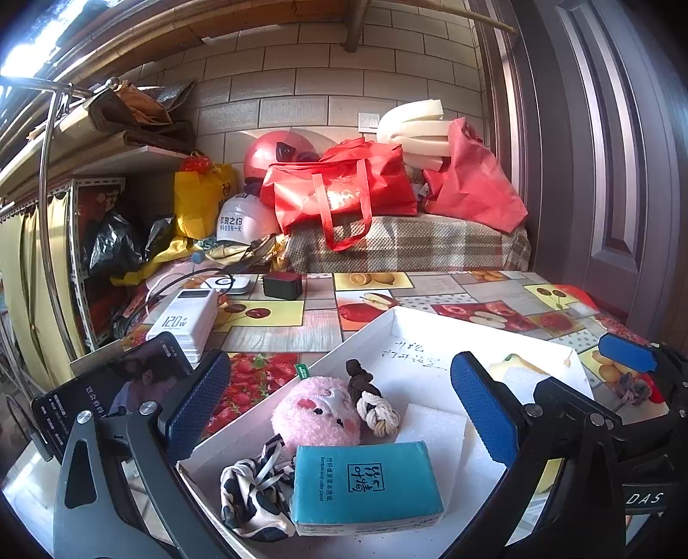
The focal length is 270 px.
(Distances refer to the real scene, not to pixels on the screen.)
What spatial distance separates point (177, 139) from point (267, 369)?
0.922 m

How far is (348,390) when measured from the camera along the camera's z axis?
0.601 feet

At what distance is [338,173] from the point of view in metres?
0.653

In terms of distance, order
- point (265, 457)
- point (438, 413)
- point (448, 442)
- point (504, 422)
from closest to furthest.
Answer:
point (504, 422) → point (265, 457) → point (448, 442) → point (438, 413)

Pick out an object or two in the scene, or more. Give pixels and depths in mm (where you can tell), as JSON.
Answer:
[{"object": "black-and-white scrunchie", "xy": [254, 495], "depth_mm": 95}, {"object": "shallow white box", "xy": [389, 320], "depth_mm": 326}, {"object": "white power bank", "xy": [185, 320], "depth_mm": 280}, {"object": "small scrunchie", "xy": [632, 387]}, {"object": "teal tissue pack", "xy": [366, 486], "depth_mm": 99}, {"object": "black charger", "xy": [282, 285], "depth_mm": 454}]

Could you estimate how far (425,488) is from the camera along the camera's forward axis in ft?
0.311

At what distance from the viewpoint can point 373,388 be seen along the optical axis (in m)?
0.176

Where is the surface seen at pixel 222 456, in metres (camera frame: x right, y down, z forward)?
(-0.074, 0.110, 0.128)

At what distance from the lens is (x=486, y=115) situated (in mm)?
843

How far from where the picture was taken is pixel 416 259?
698 mm

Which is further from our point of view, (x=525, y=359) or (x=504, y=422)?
(x=525, y=359)

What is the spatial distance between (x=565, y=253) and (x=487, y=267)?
380 mm

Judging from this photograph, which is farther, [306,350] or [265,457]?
[306,350]

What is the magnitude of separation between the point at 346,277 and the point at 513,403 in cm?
49.0

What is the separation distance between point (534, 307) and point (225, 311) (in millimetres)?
558

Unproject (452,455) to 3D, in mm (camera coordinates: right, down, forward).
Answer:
(76, 118, 140)

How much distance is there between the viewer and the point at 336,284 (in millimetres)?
525

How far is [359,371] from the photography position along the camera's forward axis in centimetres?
19.1
